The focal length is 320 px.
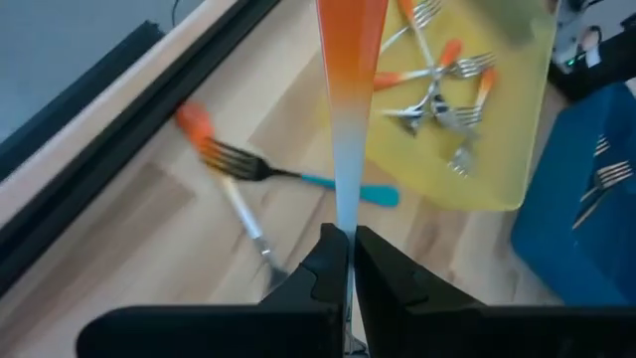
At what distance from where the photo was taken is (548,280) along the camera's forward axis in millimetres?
340

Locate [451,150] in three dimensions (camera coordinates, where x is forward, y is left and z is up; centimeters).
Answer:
(33.3, -13.6, 3.2)

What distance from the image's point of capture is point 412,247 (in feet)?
0.961

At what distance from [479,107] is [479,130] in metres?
0.026

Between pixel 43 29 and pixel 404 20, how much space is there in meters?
1.142

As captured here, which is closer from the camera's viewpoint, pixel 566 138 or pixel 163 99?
pixel 163 99

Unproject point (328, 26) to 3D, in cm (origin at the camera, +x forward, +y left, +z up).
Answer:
(8.1, -0.2, 3.9)

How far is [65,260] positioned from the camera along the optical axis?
19.2cm

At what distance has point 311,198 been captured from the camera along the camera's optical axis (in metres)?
0.264

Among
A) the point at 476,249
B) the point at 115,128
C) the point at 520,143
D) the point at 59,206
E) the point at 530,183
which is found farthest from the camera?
the point at 530,183

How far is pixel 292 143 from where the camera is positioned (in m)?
0.268

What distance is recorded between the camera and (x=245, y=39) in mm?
271

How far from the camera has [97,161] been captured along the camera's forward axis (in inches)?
7.75

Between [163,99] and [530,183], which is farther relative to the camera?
[530,183]

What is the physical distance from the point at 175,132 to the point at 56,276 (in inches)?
4.48

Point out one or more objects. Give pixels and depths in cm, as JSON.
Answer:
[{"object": "black frame rail", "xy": [120, 130], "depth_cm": 20.6}, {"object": "orange-handled utensil", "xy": [348, 60], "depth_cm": 8.3}]

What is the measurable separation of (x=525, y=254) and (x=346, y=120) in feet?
1.087

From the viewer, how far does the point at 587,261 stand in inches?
11.11
